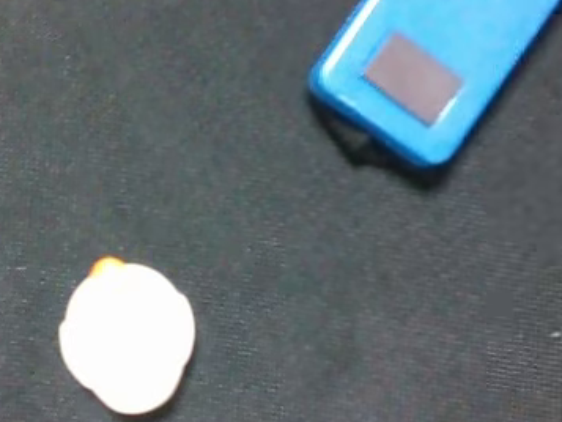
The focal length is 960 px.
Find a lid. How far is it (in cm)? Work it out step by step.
Pixel: (129, 339)
Edges: (96, 397), (159, 272)
Size in pixels = sqrt((159 - 96)^2 + (397 - 272)^2) = 140 px
Actual size: about 4.8 cm
Distance from the camera = focal length * actual size / size in pixels = 960 * 4.8 / 140 = 32.9 cm
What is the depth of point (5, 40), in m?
0.343
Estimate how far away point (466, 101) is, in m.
0.321
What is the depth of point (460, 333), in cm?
34.4
